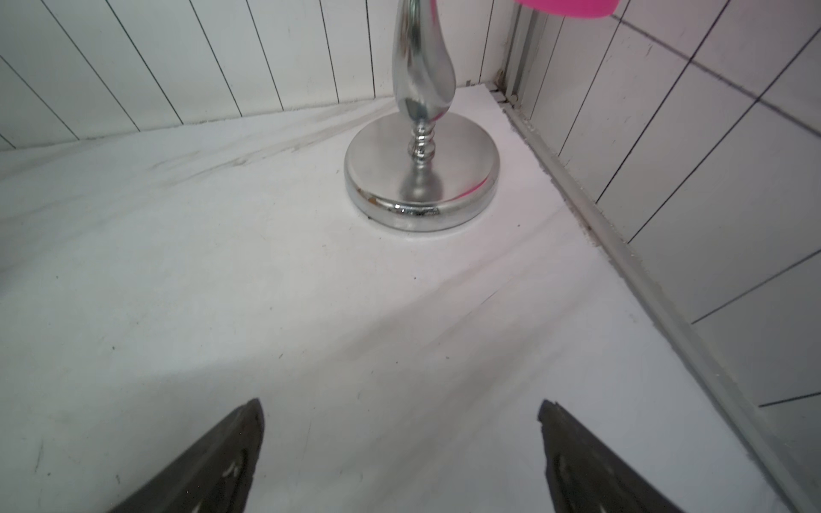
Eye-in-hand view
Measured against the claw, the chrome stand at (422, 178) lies right.
